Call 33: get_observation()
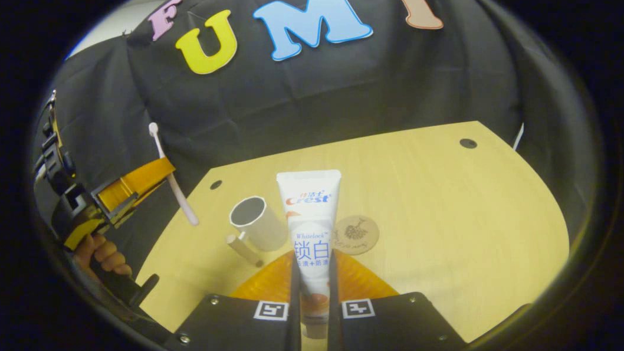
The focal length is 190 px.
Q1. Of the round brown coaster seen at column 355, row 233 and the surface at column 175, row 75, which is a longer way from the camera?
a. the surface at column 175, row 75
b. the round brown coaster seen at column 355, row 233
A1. a

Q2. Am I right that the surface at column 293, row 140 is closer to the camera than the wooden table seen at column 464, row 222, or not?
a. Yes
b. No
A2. b

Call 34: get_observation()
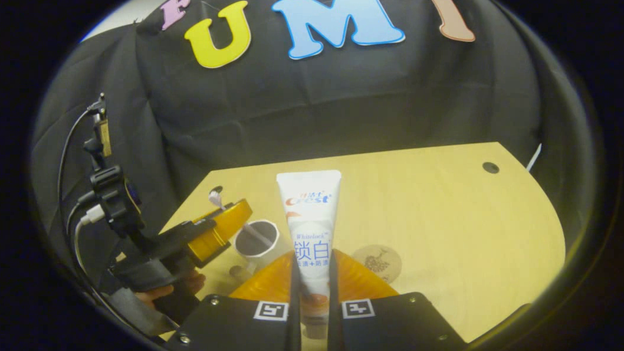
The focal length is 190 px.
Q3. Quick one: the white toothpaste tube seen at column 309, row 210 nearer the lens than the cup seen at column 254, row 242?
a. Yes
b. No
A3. a

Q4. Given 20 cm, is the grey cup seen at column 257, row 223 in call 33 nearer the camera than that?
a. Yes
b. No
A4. b

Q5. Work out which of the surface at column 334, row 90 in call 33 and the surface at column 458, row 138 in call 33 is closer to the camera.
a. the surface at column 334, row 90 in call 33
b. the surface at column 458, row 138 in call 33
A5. b

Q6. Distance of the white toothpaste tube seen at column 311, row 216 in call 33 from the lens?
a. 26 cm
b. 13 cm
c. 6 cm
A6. b

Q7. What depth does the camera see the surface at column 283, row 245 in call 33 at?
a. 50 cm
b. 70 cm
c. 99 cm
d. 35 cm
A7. d

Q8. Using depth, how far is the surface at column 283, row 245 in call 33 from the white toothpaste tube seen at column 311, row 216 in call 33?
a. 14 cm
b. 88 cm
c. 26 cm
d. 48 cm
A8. c

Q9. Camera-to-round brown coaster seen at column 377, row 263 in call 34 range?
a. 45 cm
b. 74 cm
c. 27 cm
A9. c

